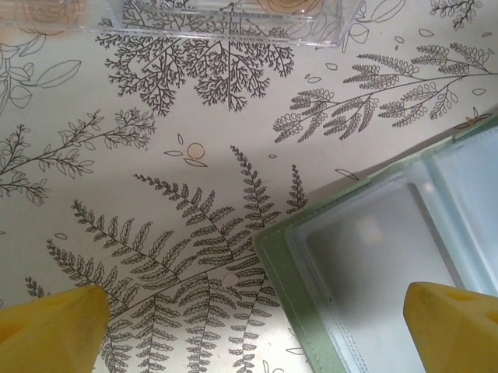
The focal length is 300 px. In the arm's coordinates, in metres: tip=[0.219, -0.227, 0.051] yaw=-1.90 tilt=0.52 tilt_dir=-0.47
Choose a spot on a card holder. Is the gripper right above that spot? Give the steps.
Card holder: pixel (343, 260)
Spot straight below the gripper: (249, 270)
Gap right in the picture ≈ 0.041 m
Gap up in the picture ≈ 0.003 m
Picture right, in the arm's axes = (cos(yaw), sin(yaw)) = (cos(-1.90), sin(-1.90)) = (-0.323, -0.946)
Picture up, in the arm's axes = (-sin(yaw), cos(yaw)) = (0.946, -0.323)
Move = gap right × picture right + gap up × picture up = 0.041 × (-0.323, -0.946) + 0.003 × (0.946, -0.323) = (-0.010, -0.040) m
New position = tip + move = (0.219, -0.227) + (-0.010, -0.040) = (0.209, -0.267) m
Distance to move = √((-0.010)² + (-0.040)²) = 0.041 m
Lined up (within 0.02 m)? 0.041 ≥ 0.02, so no
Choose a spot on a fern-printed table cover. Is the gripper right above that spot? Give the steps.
Fern-printed table cover: pixel (152, 151)
Spot straight below the gripper: (249, 270)
Gap right in the picture ≈ -0.042 m
Gap up in the picture ≈ 0.053 m
Picture right, in the arm's axes = (cos(yaw), sin(yaw)) = (cos(-1.90), sin(-1.90)) = (-0.323, -0.946)
Picture up, in the arm's axes = (-sin(yaw), cos(yaw)) = (0.946, -0.323)
Move = gap right × picture right + gap up × picture up = -0.042 × (-0.323, -0.946) + 0.053 × (0.946, -0.323) = (0.064, 0.023) m
New position = tip + move = (0.219, -0.227) + (0.064, 0.023) = (0.283, -0.204) m
Distance to move = √(0.064² + 0.023²) = 0.068 m
Lined up (within 0.02 m)? 0.068 ≥ 0.02, so no
